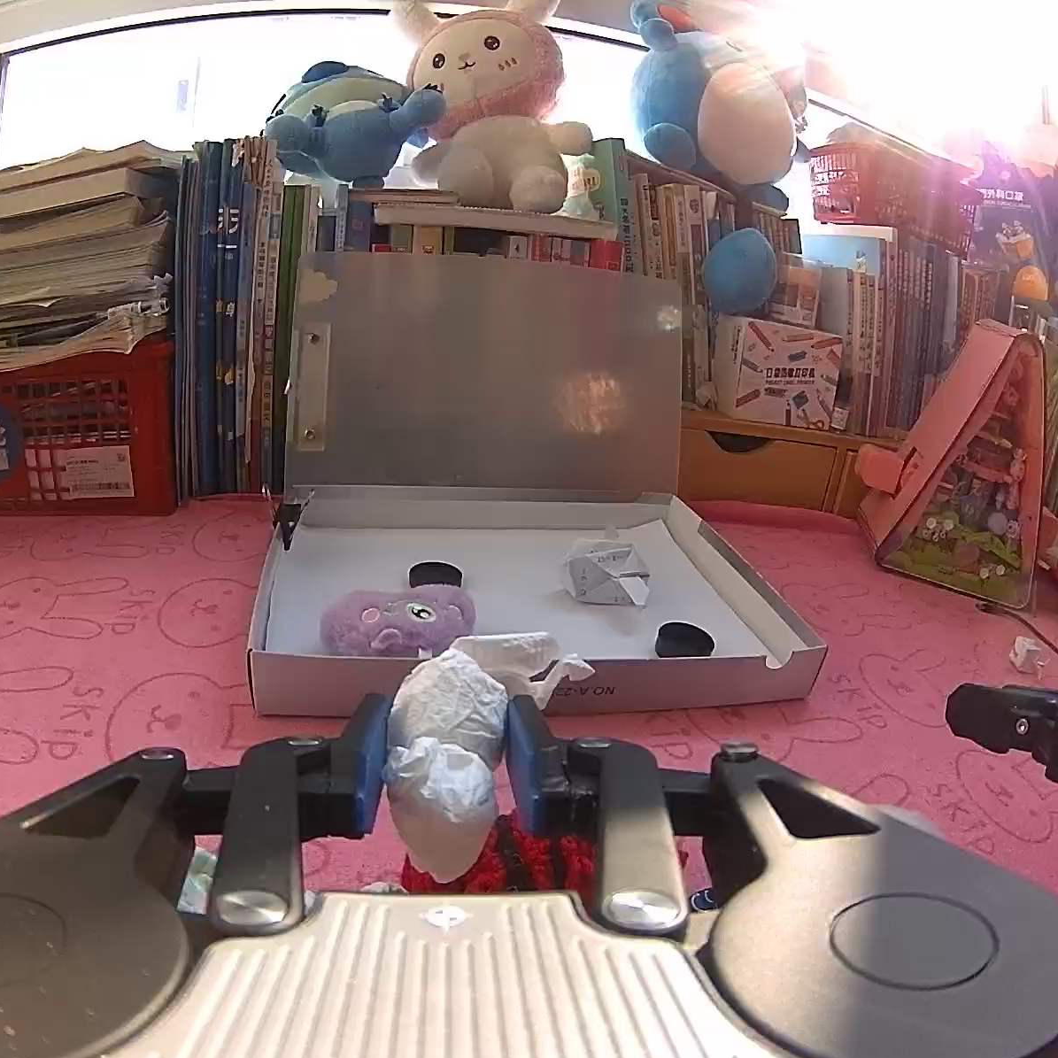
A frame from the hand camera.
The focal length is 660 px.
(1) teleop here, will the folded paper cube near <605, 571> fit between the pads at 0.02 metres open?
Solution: No.
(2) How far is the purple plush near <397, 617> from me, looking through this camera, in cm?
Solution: 30.9
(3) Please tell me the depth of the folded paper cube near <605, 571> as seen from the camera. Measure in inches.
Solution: 15.4
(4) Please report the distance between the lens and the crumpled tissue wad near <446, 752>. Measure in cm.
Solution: 12.4
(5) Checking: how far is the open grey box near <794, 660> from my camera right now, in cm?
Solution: 31.2
